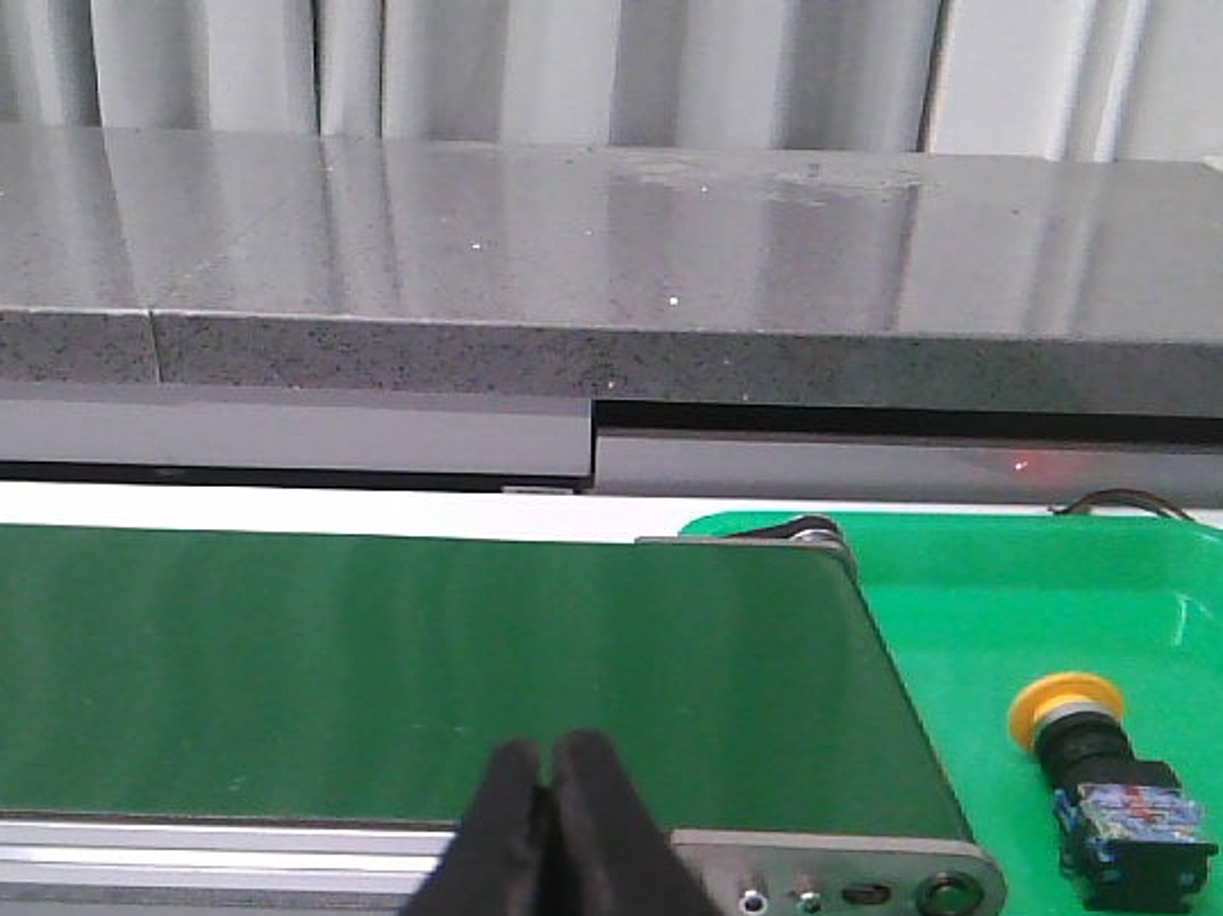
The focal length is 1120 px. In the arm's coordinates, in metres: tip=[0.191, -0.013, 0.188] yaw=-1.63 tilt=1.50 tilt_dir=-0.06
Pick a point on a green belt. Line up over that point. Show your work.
Green belt: at (353, 669)
Where the gripper would land: below the image
Offset right in the image: about -0.062 m
Offset up in the image: about 0.188 m
Image right, in the arm's axes = (cos(yaw), sin(yaw)) = (cos(-1.63), sin(-1.63)) = (-0.059, -0.998)
Image up, in the arm's axes = (-sin(yaw), cos(yaw)) = (0.998, -0.059)
Move = offset right * image right + offset up * image up = -0.062 * (-0.059, -0.998) + 0.188 * (0.998, -0.059) = (0.191, 0.051) m
New position = tip + move = (0.191, -0.013) + (0.191, 0.051) = (0.382, 0.038) m
Distance to move = sqrt(0.191^2 + 0.051^2) = 0.198 m
Already lined up (within 0.02 m)? 0.198 >= 0.02, so no
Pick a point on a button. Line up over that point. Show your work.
Button: at (1105, 780)
Where the gripper would land: below the image
Offset right in the image: about 0.166 m
Offset up in the image: about 0.191 m
Image right, in the arm's axes = (cos(yaw), sin(yaw)) = (cos(-1.63), sin(-1.63)) = (-0.059, -0.998)
Image up, in the arm's axes = (-sin(yaw), cos(yaw)) = (0.998, -0.059)
Move = offset right * image right + offset up * image up = 0.166 * (-0.059, -0.998) + 0.191 * (0.998, -0.059) = (0.181, -0.177) m
New position = tip + move = (0.191, -0.013) + (0.181, -0.177) = (0.372, -0.190) m
Distance to move = sqrt(0.181^2 + (-0.177)^2) = 0.253 m
Already lined up (within 0.02 m)? 0.253 >= 0.02, so no
